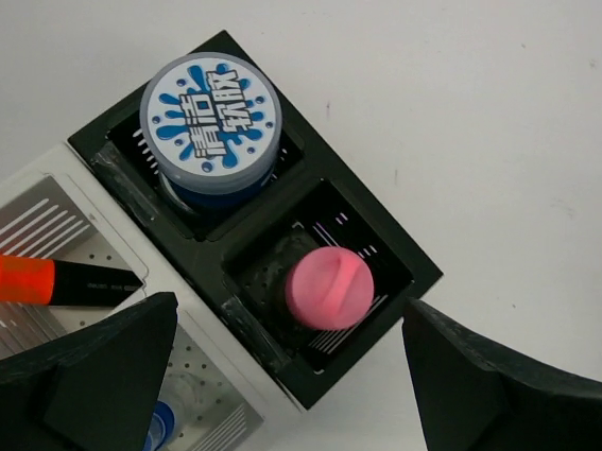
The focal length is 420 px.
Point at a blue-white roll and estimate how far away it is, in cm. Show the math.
Pixel: (210, 106)
Edge pixels: (186, 57), (245, 199)
Apparent size = sqrt((245 - 186)^2 + (199 - 57)^2) = 154 px
Physical size: about 7.1 cm
Distance = focal length * physical size / apparent size = 420 * 7.1 / 154 = 19.4 cm
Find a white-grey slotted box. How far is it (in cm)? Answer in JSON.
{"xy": [52, 211], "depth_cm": 23.6}
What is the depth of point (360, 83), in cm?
38.8
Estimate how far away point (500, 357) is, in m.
0.09
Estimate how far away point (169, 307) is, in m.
0.14
